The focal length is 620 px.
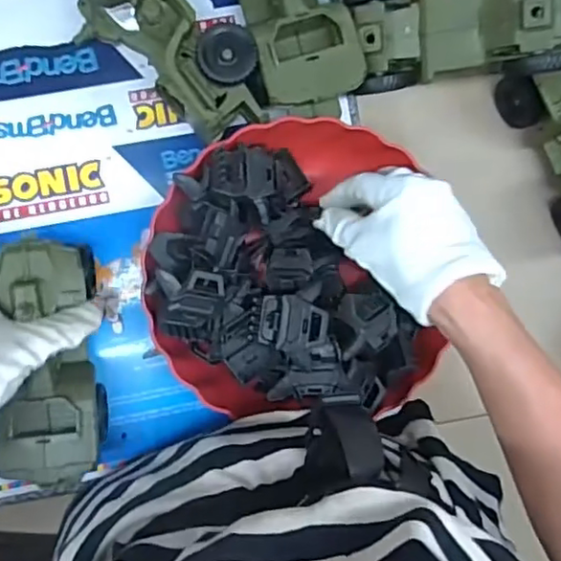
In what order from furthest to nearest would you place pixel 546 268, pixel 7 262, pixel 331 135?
pixel 546 268 > pixel 331 135 > pixel 7 262

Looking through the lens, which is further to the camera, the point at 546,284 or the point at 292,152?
the point at 546,284

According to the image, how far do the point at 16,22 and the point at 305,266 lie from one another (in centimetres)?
31.5

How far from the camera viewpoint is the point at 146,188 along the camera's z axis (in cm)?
51.2

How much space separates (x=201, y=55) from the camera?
445 mm

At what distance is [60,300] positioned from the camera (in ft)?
1.457

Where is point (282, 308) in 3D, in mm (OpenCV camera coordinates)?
(1, 21, 464)

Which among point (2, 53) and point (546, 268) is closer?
point (2, 53)

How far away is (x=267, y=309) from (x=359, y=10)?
238mm

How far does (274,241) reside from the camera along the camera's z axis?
510 mm

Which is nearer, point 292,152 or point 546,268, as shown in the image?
point 292,152

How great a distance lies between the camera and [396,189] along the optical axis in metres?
0.414

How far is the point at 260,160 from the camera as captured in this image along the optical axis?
1.571 ft

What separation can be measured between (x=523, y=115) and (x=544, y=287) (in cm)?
15.5

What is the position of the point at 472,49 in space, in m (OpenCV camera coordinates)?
(0.138, -0.168, 0.466)

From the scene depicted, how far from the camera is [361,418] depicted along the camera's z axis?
36.2 centimetres

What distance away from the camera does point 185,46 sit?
1.509ft

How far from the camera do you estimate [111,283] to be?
1.695 ft

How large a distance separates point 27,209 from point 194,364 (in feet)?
0.622

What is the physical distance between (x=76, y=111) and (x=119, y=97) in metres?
0.038

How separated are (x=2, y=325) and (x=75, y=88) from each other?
0.705 ft

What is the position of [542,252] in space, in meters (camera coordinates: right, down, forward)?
(0.232, -0.025, 0.578)

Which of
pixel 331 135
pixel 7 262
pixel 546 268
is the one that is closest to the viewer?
pixel 7 262
